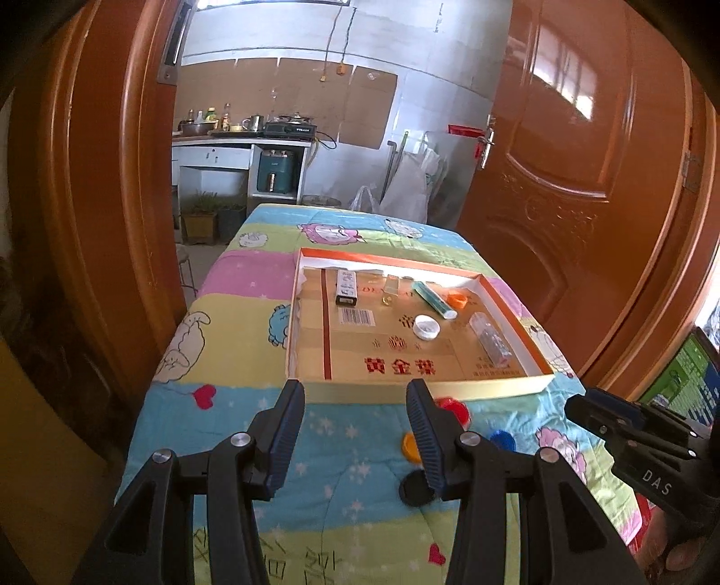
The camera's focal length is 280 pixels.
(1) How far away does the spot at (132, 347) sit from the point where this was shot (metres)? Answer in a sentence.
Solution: Its depth is about 0.18 metres.
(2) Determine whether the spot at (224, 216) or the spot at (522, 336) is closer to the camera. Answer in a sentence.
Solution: The nearer one is the spot at (522, 336).
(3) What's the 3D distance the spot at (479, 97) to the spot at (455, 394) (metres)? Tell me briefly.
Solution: approx 2.47 metres
